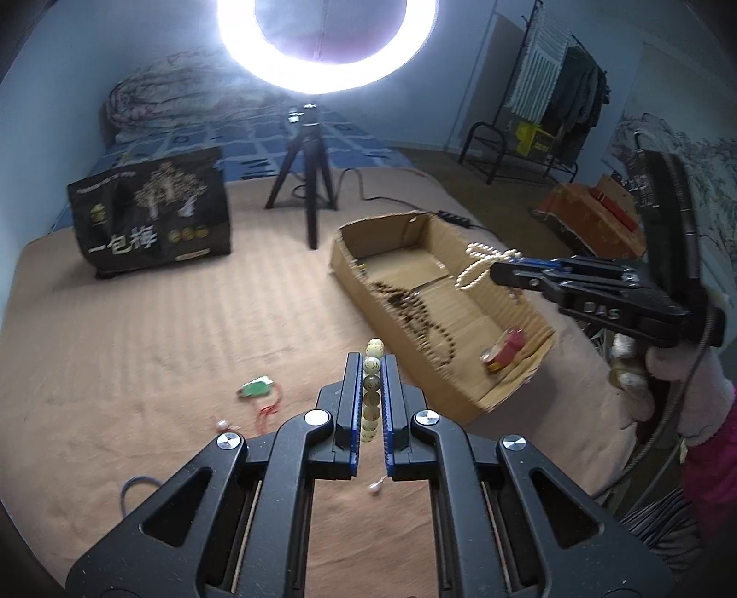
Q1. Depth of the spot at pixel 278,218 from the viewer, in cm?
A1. The camera is 43.3 cm from the spot at pixel 278,218.

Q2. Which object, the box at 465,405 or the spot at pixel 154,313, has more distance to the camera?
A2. Farther: the spot at pixel 154,313

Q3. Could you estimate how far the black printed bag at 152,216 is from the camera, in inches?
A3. 10.7 in from the camera.

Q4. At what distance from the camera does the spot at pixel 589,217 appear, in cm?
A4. It's about 120.2 cm away.

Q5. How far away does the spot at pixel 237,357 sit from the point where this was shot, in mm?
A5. Depth: 260 mm.

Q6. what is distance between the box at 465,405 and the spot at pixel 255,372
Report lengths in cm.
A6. I'd say 19.8 cm.

